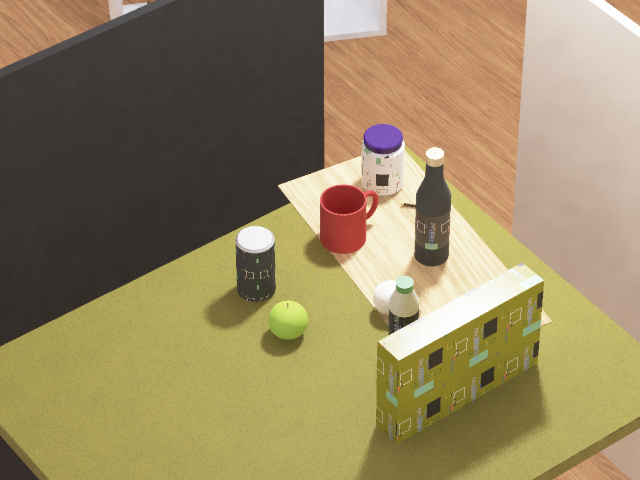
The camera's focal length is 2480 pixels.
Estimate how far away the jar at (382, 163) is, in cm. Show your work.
Actual span ~ 12.7 cm
Endpoints: (382, 124), (382, 195)
Span in the image = 195 - 124 = 71 px
Depth = focal length * actual span / span in the image = 2480 * 12.7 / 71 = 443.6 cm
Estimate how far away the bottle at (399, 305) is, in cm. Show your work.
Actual span ~ 4.7 cm
Endpoints: (389, 305), (418, 306)
Span in the image = sqrt((418 - 389)**2 + (306 - 305)**2) = 29 px
Depth = focal length * actual span / span in the image = 2480 * 4.7 / 29 = 401.9 cm
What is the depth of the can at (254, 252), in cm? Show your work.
Actual span ~ 13.1 cm
Endpoints: (254, 226), (256, 301)
Span in the image = sqrt((256 - 254)**2 + (301 - 226)**2) = 75 px
Depth = focal length * actual span / span in the image = 2480 * 13.1 / 75 = 433.2 cm
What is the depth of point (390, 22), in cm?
600.7
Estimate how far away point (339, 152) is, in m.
5.653
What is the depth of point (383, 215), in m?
4.368
